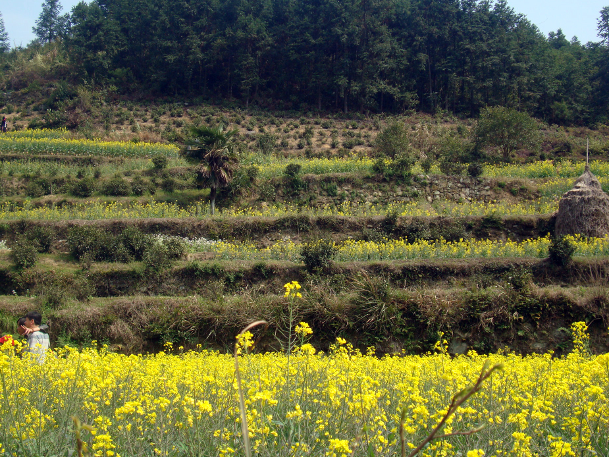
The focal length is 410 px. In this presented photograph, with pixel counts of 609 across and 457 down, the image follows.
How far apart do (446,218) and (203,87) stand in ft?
117

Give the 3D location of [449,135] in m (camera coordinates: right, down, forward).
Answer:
(9.57, -6.11, 27.23)

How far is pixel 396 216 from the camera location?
14.7 meters

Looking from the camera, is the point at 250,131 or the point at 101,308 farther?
the point at 250,131

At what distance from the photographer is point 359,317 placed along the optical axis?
9867 mm

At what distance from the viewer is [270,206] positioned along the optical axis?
17.7m

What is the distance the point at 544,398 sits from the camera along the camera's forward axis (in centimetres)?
371

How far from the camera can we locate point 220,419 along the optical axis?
273 centimetres

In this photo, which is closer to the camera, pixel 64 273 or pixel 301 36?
pixel 64 273

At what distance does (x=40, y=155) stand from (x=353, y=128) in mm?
22900

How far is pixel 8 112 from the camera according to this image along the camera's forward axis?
116ft

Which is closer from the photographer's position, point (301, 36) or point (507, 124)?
point (507, 124)

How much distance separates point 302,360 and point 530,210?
1550cm

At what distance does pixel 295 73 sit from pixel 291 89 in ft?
5.54

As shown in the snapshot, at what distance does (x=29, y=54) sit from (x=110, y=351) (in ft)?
175

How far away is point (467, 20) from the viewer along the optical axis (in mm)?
41420

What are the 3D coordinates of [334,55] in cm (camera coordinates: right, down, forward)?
(299, -1745, 4166)

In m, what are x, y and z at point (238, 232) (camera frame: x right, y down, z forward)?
(-2.41, 0.13, 15.02)

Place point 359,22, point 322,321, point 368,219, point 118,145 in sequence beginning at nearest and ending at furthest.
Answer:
point 322,321, point 368,219, point 118,145, point 359,22

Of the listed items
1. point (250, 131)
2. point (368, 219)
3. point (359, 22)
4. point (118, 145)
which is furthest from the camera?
point (359, 22)

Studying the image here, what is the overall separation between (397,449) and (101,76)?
1847 inches

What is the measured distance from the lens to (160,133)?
3093 centimetres

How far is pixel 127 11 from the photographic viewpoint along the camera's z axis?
45577 millimetres
